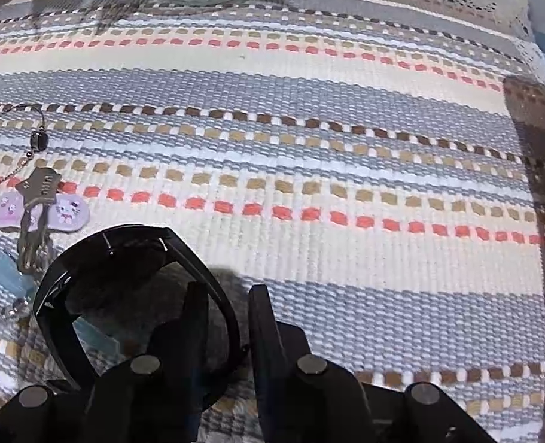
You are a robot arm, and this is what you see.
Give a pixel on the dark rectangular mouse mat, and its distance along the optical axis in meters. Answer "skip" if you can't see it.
skip
